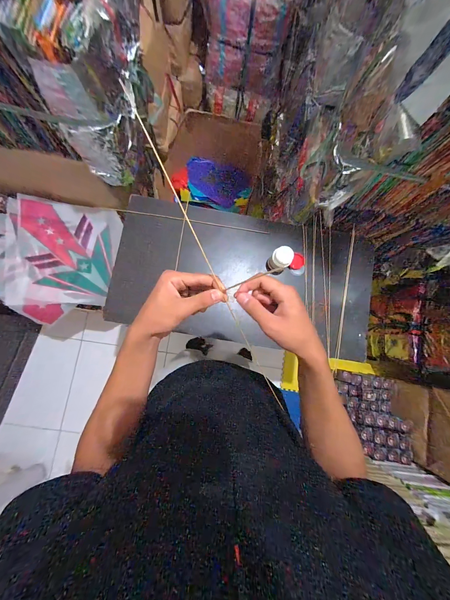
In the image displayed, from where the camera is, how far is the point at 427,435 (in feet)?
3.486

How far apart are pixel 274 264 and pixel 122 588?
0.643 metres

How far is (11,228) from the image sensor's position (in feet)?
3.020

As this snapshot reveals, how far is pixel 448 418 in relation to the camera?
986 millimetres

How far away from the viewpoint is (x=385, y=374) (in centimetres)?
127.3

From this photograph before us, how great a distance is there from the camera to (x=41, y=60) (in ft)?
1.436

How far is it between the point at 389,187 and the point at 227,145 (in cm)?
102.5

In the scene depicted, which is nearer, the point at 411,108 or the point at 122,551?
the point at 122,551

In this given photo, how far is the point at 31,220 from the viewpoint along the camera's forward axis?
91.8 centimetres

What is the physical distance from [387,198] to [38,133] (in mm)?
1082

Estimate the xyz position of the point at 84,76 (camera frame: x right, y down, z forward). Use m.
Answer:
(-0.294, -0.467, 0.476)

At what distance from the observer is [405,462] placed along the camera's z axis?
1.101 metres

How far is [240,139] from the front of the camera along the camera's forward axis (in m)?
1.359

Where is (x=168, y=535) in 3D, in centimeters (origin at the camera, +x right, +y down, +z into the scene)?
(-7.6, 31.8, 30.7)

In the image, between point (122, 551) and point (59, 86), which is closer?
point (122, 551)

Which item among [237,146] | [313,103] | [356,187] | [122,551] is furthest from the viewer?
[237,146]

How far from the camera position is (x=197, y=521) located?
32.2 cm

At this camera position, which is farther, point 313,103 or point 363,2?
point 313,103

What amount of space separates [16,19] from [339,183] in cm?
78.7

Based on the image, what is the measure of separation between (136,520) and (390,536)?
312 millimetres

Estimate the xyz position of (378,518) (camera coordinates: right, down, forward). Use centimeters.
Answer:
(18.5, 26.5, 27.5)

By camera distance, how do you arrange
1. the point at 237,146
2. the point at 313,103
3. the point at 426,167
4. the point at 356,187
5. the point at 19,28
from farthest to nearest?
the point at 237,146 > the point at 313,103 > the point at 356,187 > the point at 426,167 > the point at 19,28

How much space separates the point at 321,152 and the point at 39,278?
1.160 metres
